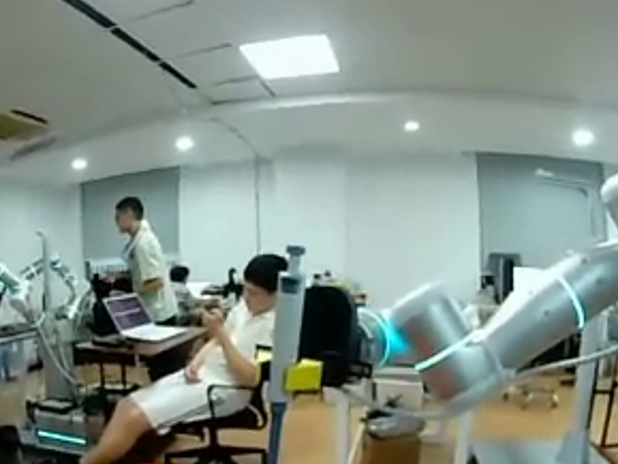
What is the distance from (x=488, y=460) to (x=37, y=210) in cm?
590.9

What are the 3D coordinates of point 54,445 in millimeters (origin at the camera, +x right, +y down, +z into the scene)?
(-1534, 1205, 2179)

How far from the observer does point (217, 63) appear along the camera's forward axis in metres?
3.125

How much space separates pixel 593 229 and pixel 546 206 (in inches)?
128.01

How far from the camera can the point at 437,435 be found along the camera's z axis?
8.692ft

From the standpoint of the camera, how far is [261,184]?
18.251ft

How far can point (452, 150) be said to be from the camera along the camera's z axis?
5170 mm

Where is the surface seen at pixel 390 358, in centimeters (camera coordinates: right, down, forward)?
(12.0, 18.1, 63.8)

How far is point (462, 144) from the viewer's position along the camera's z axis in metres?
4.903

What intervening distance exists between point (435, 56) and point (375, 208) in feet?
8.022

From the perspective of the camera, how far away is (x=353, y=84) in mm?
3624

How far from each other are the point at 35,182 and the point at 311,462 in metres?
5.207

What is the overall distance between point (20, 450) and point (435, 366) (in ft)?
8.297

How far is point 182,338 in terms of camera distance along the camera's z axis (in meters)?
2.444

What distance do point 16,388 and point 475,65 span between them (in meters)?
5.191

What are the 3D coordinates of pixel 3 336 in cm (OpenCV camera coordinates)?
(-215.0, 62.3, 261.1)

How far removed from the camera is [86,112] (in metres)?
3.651

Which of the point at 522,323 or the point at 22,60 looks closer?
the point at 522,323

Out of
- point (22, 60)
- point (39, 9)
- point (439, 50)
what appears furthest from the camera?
point (439, 50)

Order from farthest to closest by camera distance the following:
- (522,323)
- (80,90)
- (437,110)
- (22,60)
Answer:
(437,110)
(80,90)
(22,60)
(522,323)

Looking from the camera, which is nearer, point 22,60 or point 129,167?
point 22,60

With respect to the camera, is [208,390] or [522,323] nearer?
[522,323]

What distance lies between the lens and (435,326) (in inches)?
22.87
